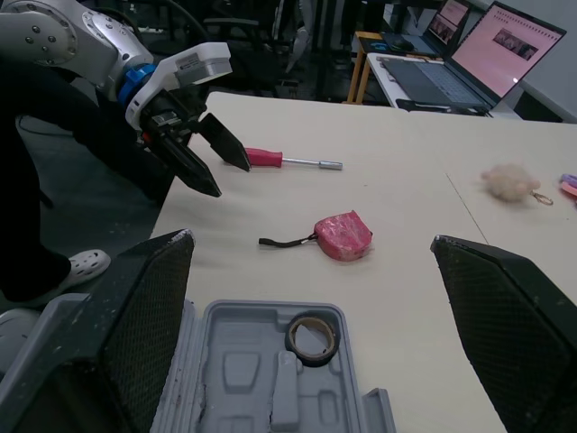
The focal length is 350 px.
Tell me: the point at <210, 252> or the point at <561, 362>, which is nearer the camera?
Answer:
point at <561, 362>
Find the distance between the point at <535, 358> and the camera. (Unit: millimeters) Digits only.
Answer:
63
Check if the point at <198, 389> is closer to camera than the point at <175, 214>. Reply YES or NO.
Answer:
YES
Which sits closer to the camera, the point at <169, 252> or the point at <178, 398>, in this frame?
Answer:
point at <169, 252>
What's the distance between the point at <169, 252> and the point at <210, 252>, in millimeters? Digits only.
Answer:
297
